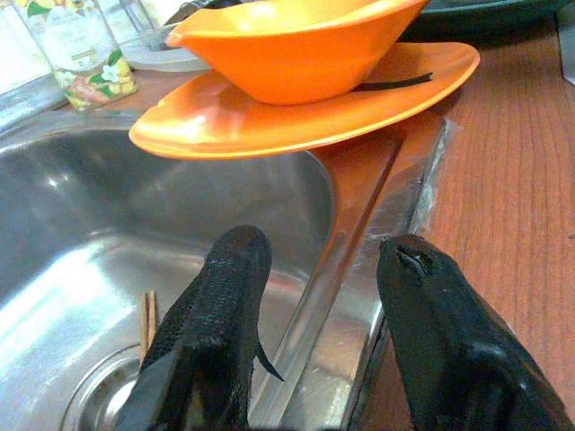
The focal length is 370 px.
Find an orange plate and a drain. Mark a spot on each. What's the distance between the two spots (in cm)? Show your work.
Orange plate: at (207, 120), depth ≈ 25.3 cm
Drain: at (102, 391), depth ≈ 31.5 cm
Gap across the image ≈ 24.1 cm
Depth gap = 31.5 − 25.3 = 6.2 cm
Straight-line distance = √(gap across the image² + depth gap²) = √(24.1² + 6.2²) = 24.9 cm
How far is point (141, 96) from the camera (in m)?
0.408
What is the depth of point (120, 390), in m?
0.315
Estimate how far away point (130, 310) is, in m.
0.374
